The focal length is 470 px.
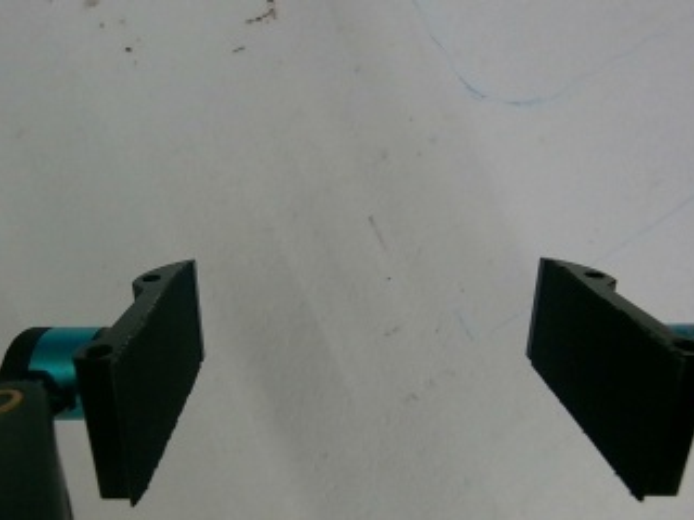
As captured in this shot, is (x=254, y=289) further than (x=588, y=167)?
No

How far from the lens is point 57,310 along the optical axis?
0.17m

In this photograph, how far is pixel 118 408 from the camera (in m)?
0.06

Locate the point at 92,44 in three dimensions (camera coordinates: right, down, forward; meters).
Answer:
(-0.097, -0.082, 0.172)

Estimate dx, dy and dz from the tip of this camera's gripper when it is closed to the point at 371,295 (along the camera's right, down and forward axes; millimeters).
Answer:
(8, 8, 78)

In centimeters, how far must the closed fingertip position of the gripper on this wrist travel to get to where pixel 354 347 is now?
8.1

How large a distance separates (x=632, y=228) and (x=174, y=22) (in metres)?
0.21

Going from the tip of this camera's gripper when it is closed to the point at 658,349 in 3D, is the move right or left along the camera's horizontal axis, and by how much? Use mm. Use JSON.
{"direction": "right", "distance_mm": 44}

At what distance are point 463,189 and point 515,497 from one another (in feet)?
0.42

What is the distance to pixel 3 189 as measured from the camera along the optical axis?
16.3 centimetres

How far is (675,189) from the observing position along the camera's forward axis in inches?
8.74

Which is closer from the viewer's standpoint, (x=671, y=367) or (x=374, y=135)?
(x=671, y=367)

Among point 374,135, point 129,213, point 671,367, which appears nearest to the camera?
point 671,367

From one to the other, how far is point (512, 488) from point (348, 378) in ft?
0.28

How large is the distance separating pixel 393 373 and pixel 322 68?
12.7 centimetres

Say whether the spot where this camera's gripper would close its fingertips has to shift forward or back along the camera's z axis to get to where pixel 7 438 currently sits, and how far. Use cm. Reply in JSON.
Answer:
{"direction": "back", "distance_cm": 6.1}

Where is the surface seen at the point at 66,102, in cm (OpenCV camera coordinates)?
(-10.5, -5.9, 16.9)

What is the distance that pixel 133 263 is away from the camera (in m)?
0.17

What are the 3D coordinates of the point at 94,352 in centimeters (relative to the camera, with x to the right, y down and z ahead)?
(-3.7, 1.3, 6.6)

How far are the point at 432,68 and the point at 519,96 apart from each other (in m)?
0.04

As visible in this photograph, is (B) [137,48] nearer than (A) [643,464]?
No

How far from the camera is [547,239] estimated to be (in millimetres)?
208

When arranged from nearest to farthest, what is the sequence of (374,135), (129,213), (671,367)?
(671,367), (129,213), (374,135)

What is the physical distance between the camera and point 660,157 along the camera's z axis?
0.726 feet

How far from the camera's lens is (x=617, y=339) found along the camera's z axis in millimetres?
80

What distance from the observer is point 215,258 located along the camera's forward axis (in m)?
0.18
